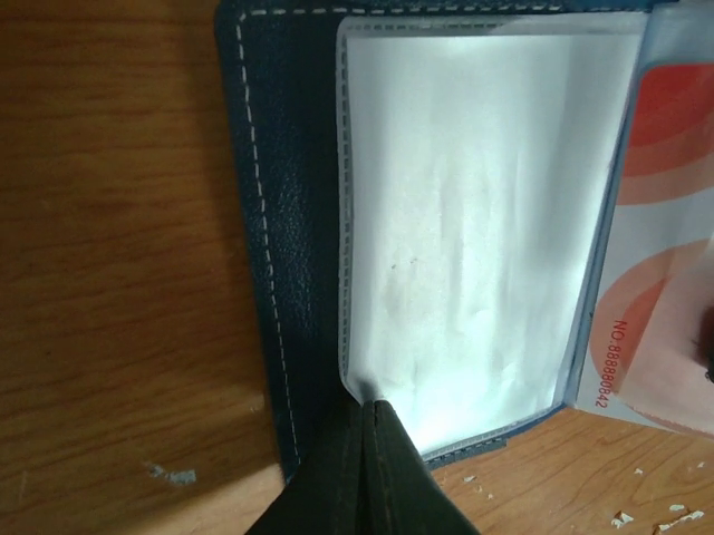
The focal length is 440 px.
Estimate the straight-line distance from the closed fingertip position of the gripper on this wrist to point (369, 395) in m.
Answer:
0.008

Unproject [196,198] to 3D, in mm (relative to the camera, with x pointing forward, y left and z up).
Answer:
(78, 28, 12)

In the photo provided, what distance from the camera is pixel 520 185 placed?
3.60 inches

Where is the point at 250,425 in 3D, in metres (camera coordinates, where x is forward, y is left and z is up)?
(0.091, 0.021, -0.033)

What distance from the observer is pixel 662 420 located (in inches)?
4.15

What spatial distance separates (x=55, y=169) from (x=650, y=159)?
0.366 ft

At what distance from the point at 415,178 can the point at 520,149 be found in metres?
0.024

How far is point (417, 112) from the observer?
0.079 m

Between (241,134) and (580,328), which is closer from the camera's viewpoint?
(241,134)

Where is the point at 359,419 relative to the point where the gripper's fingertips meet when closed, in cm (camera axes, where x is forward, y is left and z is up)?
(-1.1, 0.0, 0.6)

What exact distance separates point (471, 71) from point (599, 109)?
0.032 meters

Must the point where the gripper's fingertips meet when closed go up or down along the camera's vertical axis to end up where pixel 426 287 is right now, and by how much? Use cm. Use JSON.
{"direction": "up", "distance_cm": 3.1}

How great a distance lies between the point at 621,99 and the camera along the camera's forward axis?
0.090 metres

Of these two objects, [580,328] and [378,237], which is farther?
[580,328]

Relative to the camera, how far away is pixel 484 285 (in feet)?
0.314

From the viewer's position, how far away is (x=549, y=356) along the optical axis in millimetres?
108

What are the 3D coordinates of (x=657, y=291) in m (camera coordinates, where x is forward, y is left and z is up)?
(0.095, -0.067, -0.005)

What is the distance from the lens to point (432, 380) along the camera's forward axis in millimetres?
99

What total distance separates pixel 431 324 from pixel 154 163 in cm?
6.2

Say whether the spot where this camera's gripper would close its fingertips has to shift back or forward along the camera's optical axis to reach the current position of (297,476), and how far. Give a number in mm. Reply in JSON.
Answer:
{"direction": "back", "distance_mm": 33}

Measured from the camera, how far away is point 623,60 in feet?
0.291

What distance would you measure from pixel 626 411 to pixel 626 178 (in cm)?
5.8

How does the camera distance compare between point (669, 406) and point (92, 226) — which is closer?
point (92, 226)

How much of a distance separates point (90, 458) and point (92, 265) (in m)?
0.036

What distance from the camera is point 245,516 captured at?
3.72 inches
